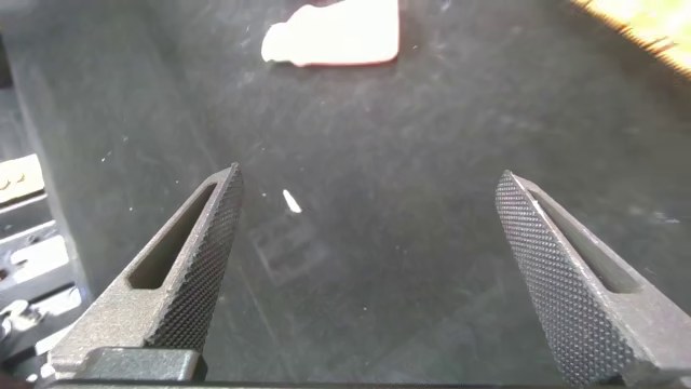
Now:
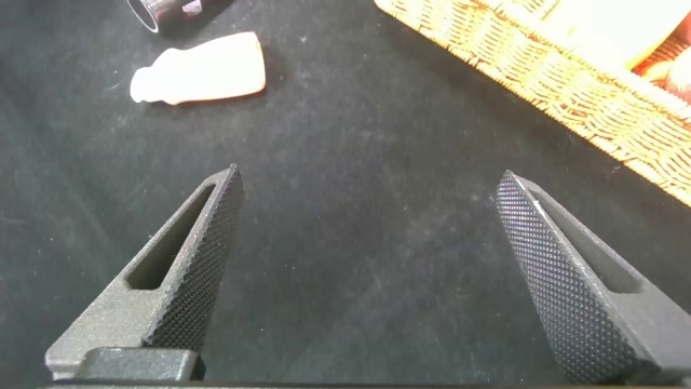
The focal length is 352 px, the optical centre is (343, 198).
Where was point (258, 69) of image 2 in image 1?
[391, 36]
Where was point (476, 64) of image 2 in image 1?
[661, 49]
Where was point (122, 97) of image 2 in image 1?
[252, 54]
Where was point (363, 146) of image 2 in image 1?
[501, 131]
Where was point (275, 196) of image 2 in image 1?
[395, 172]
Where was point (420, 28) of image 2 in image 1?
[589, 2]
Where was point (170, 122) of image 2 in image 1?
[294, 83]
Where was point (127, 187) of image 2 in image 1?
[248, 143]
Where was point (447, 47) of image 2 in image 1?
[621, 26]
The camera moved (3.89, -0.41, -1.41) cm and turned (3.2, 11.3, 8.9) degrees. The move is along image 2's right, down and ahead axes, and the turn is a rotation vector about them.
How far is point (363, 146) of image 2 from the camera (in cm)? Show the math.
In image 1: (501, 131)
Lens distortion: small
With the camera's turn undone = (501, 131) rotated by (-3.2, -11.3, -8.9) degrees = (413, 138)
Parallax in x = 413 - 363 = 50 px
Pixels from centre = 413 - 343 = 70 px
Depth = (focal length * move right - pixels from centre * move ahead) / parallax = (352 * 3.89 - 70 * (-1.41)) / 50 = (1369.28 - (-98.7)) / 50 = 1467.98 / 50 = 29.4 cm
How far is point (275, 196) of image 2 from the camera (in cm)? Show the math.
In image 1: (395, 172)
Lens distortion: small
With the camera's turn undone = (395, 172) rotated by (-3.2, -11.3, -8.9) degrees = (322, 190)
Parallax in x = 322 - 275 = 47 px
Pixels from centre = 322 - 343 = -21 px
Depth = (focal length * move right - pixels from centre * move ahead) / parallax = (352 * 3.89 - (-21) * (-1.41)) / 47 = (1369.28 - 29.61) / 47 = 1339.67 / 47 = 28.5 cm
